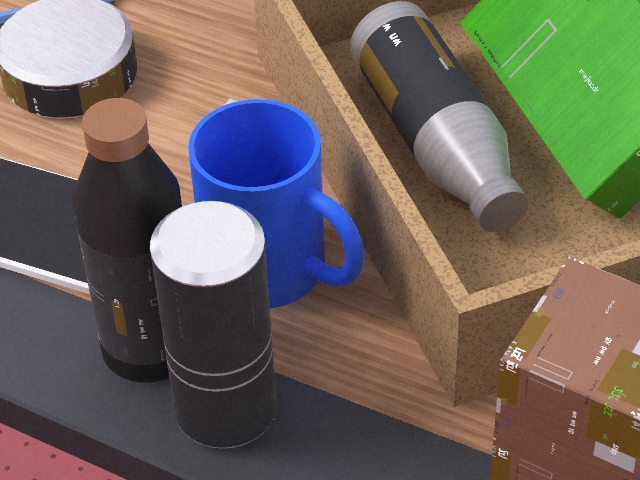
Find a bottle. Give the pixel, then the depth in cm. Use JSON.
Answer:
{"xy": [122, 235], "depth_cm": 78.2}

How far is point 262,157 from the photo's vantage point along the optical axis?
35.66 inches

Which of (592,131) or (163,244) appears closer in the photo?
(163,244)

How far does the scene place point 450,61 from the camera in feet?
3.14

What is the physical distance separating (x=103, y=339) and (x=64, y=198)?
0.12 metres

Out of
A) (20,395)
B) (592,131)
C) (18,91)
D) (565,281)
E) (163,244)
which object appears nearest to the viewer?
(565,281)

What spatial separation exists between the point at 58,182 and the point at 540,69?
0.29 metres

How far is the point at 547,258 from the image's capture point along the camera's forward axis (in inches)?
36.01

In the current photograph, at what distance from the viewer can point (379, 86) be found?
970 mm

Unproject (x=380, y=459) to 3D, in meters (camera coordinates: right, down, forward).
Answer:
(0.031, 0.111, 0.829)

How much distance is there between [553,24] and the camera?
3.158 ft

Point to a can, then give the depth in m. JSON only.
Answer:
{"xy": [216, 322], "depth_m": 0.758}

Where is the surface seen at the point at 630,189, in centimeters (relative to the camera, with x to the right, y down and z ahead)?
(17.4, -2.8, 91.7)

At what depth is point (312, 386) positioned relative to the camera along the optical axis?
2.827 feet

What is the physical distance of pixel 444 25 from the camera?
105.4 cm

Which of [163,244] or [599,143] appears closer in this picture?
[163,244]

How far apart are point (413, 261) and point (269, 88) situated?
22.1 cm

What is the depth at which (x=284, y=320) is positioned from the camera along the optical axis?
2.929ft
